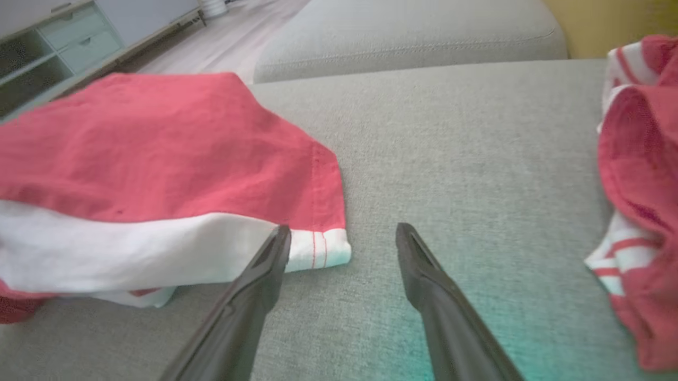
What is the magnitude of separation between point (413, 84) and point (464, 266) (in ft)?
0.621

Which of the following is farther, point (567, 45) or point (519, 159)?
point (567, 45)

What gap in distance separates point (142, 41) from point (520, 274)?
2812mm

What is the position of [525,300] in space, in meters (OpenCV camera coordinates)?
(0.073, 0.035, 0.101)

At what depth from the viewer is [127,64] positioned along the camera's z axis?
2.122 m

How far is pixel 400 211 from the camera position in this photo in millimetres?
140

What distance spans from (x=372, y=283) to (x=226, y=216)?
0.232ft

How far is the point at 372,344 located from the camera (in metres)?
0.104

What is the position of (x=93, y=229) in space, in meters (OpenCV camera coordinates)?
(-0.102, 0.007, 0.105)

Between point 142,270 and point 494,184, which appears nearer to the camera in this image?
point 142,270

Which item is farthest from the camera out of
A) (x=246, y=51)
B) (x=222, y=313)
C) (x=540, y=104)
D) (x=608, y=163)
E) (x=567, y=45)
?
(x=246, y=51)

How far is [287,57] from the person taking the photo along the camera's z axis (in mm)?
474

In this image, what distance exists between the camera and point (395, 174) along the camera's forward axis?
158 mm

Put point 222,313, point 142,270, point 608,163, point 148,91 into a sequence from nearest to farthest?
point 222,313, point 142,270, point 608,163, point 148,91

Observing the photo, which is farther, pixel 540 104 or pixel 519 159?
pixel 540 104

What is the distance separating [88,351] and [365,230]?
0.159 meters

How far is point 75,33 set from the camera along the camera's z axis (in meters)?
1.535

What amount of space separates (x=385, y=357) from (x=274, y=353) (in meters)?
0.047

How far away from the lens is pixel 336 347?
0.106 m

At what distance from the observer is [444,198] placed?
13.9 cm

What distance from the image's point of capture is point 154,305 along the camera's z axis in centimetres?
13.5

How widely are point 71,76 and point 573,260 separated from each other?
8.138 ft

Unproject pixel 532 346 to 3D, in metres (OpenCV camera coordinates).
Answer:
(0.070, 0.049, 0.091)
